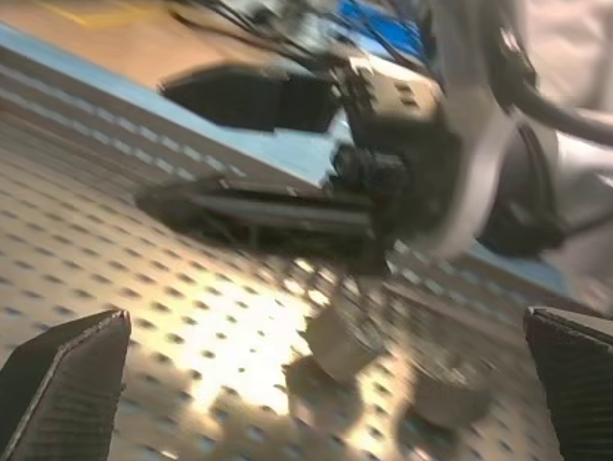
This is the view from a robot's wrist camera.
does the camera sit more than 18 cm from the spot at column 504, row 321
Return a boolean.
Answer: True
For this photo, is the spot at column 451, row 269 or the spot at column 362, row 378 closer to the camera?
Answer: The spot at column 362, row 378
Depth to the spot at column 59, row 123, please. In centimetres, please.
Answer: 36.5 cm
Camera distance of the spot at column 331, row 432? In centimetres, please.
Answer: 22.1 cm
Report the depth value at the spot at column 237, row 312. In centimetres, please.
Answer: 27.0 cm
